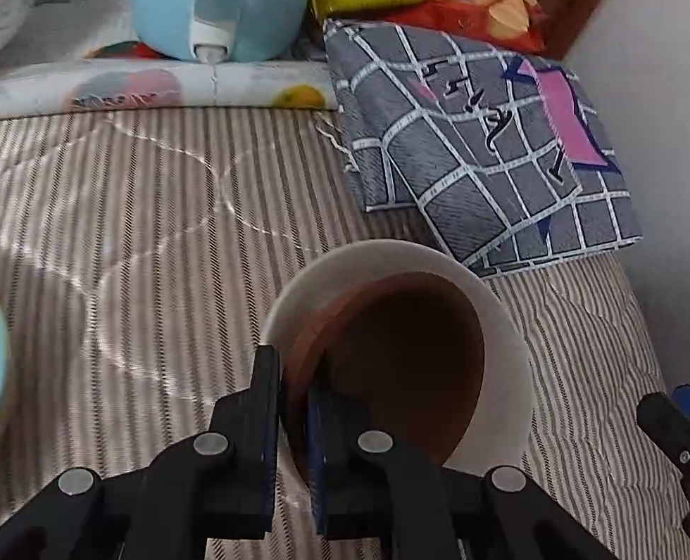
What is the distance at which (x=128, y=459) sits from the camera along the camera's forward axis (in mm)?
161

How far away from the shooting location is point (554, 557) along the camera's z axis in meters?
0.056

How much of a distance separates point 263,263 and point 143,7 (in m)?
0.217

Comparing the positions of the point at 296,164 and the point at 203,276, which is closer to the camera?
the point at 203,276

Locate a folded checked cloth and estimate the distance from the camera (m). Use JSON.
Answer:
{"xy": [484, 154], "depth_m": 0.274}

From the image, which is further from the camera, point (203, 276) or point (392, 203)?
point (392, 203)

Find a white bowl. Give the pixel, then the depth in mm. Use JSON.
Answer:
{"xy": [507, 323], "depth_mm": 188}

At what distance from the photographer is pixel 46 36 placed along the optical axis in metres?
0.258

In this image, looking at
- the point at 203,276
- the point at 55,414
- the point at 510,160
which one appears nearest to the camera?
the point at 55,414

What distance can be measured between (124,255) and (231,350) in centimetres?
7.6

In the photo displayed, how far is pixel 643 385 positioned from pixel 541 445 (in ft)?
0.457

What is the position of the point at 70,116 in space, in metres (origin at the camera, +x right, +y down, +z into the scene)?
(-0.181, -0.108, 0.230)

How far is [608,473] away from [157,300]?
30.8 centimetres

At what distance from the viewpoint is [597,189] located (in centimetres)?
31.9

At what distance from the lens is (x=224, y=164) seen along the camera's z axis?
252 mm

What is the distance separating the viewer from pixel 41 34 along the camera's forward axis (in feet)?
0.845

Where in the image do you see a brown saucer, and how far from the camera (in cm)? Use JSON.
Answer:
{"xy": [407, 364], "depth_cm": 13.3}

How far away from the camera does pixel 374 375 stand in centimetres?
13.1

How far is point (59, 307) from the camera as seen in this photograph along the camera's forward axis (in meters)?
0.179

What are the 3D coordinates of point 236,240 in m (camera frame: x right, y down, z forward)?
(-0.059, -0.022, 0.231)
